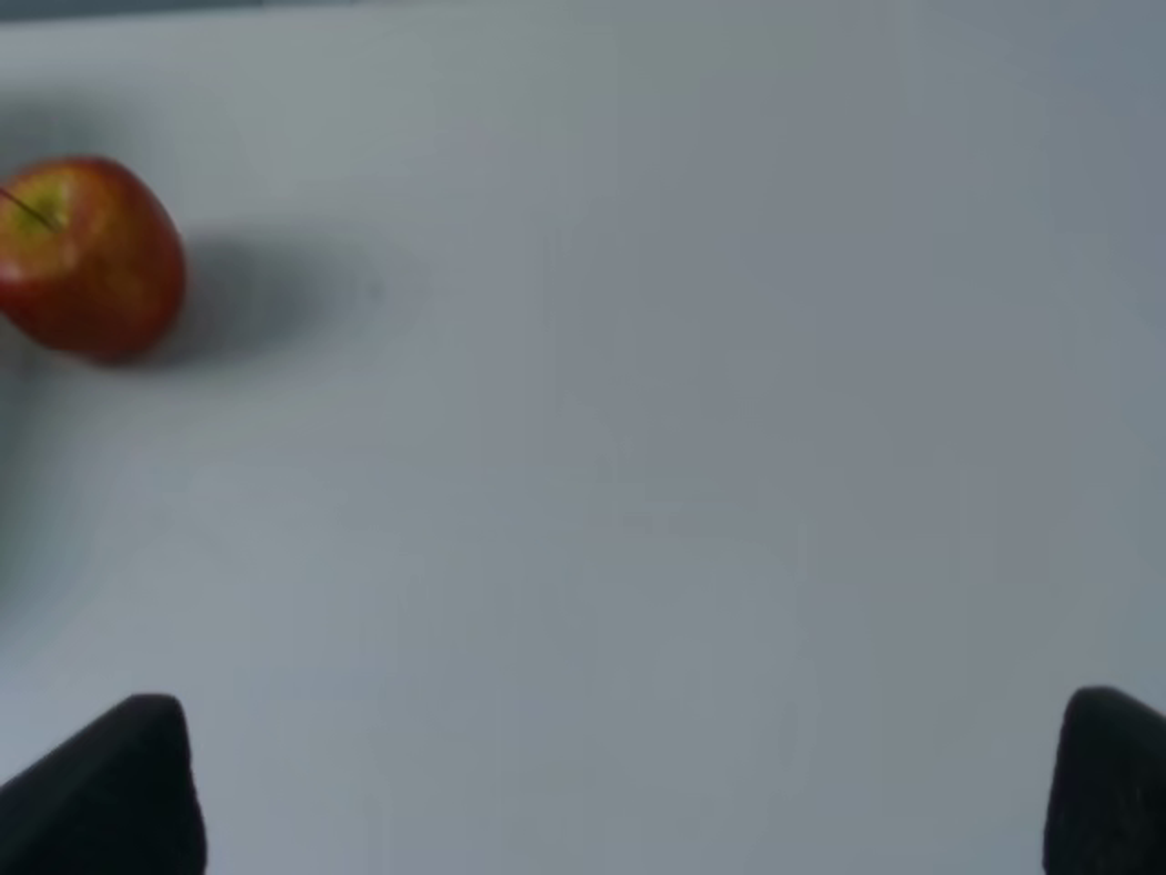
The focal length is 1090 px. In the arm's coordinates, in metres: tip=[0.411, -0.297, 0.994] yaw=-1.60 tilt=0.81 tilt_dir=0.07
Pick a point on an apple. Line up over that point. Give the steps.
Apple: pixel (90, 256)
Spot straight below the gripper: (677, 870)
Error right in the picture ≈ -0.227 m
Error up in the picture ≈ 0.232 m
Picture right, in the arm's axes = (cos(yaw), sin(yaw)) = (cos(-1.60), sin(-1.60)) = (-0.029, -1.000)
Picture up, in the arm's axes = (-sin(yaw), cos(yaw)) = (1.000, -0.029)
Move = error right × picture right + error up × picture up = -0.227 × (-0.029, -1.000) + 0.232 × (1.000, -0.029) = (0.239, 0.220) m
New position = tip + move = (0.411, -0.297) + (0.239, 0.220) = (0.650, -0.077) m
Length of the move = √(0.239² + 0.220²) = 0.325 m
Already lined up (within 0.02 m)? 0.325 ≥ 0.02, so no
